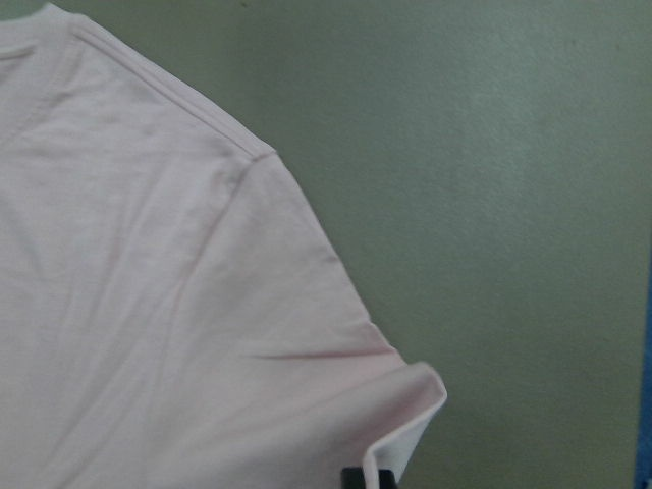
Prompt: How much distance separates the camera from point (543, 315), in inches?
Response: around 8.0 in

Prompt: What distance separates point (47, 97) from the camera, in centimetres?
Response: around 24.9 cm

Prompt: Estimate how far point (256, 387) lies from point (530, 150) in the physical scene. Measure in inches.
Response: around 6.5 in

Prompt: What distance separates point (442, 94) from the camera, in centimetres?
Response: around 23.0 cm

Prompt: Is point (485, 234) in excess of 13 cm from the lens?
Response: yes

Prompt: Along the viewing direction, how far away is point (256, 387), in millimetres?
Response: around 208 mm

